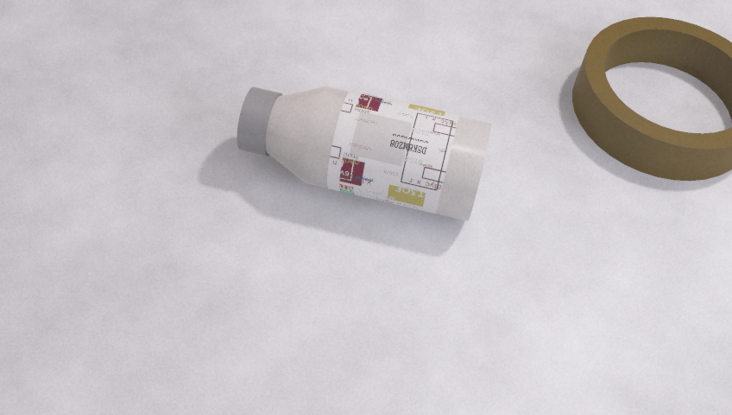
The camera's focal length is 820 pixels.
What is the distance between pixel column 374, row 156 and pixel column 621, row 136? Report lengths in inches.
Approx. 5.2 inches
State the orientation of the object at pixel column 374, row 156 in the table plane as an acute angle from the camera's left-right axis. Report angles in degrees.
Approx. 13°
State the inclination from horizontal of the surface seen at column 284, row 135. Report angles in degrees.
Approx. 57°
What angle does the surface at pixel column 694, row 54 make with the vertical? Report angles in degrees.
Approx. 0°
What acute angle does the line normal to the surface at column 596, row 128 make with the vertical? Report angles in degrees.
Approx. 90°
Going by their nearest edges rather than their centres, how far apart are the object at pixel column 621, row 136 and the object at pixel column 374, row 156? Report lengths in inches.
Approx. 2.6 inches
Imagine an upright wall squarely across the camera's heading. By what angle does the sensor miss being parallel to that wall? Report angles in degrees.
Approx. 52°
